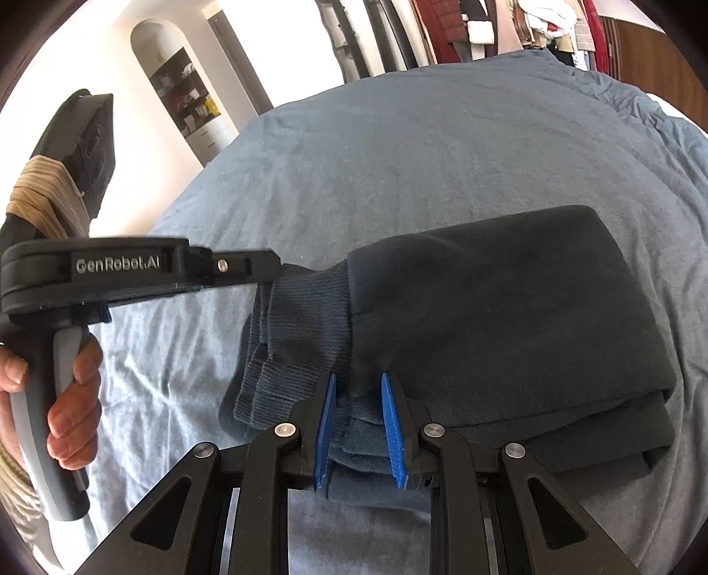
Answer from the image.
viewer distance to the blue-grey bedsheet @ (421, 155): 322 millimeters
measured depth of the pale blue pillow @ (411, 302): Can't see any pale blue pillow
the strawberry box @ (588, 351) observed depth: Not in frame
